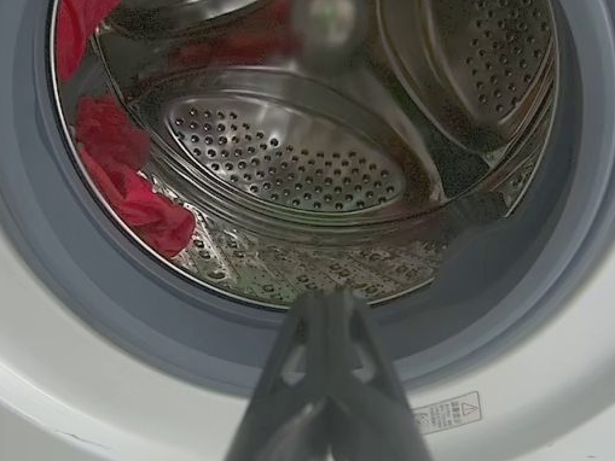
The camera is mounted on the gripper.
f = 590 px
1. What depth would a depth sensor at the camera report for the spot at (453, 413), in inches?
~15.4 inches
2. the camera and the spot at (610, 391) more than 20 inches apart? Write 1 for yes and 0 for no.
0
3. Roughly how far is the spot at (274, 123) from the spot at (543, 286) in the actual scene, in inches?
~18.0 inches
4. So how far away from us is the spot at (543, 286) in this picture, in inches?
~13.1 inches
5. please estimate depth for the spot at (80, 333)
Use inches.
~15.4 inches
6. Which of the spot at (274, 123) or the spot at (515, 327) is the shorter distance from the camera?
The spot at (515, 327)
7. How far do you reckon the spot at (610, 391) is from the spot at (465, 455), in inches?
~4.2 inches
